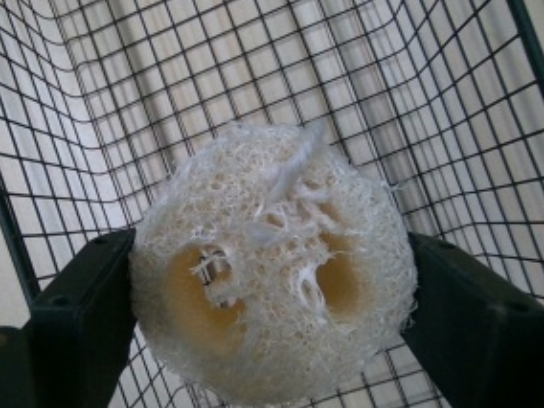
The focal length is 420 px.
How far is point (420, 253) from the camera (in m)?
0.086
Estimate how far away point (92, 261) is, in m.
0.082
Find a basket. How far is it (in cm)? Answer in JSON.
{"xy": [102, 83], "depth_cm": 19.6}
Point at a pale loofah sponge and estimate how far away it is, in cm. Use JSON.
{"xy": [272, 267], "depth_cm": 7.8}
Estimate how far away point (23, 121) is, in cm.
20.2
